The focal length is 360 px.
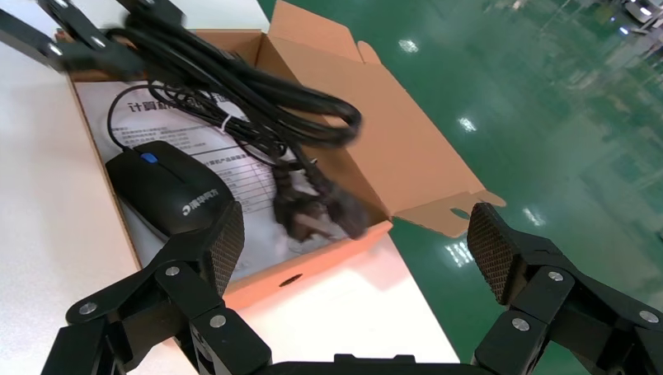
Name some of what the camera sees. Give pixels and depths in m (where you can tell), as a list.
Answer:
- box (331, 263)
- sheet (149, 122): 0.308 m
- cable (232, 86)

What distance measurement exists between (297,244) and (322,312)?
0.059 metres

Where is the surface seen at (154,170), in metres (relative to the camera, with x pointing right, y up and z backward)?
(-0.128, 0.013, -0.263)

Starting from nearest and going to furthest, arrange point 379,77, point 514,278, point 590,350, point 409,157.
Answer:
point 590,350, point 514,278, point 409,157, point 379,77

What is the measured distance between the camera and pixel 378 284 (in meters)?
0.319

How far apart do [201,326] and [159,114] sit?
0.283m

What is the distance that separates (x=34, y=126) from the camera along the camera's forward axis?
0.895ft

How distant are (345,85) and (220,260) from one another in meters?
0.302

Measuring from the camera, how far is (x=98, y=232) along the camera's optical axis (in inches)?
9.76

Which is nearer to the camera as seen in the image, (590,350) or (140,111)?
(590,350)

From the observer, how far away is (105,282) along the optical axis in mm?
231

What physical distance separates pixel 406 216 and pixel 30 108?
30.7 cm

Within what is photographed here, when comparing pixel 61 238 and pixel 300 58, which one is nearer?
pixel 61 238

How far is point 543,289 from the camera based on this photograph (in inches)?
3.60

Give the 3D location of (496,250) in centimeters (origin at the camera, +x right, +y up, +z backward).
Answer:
(5.8, -2.2, -12.5)

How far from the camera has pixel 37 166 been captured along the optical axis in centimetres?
25.6

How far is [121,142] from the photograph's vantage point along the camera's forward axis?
0.288 m

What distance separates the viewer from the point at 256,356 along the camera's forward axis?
71mm
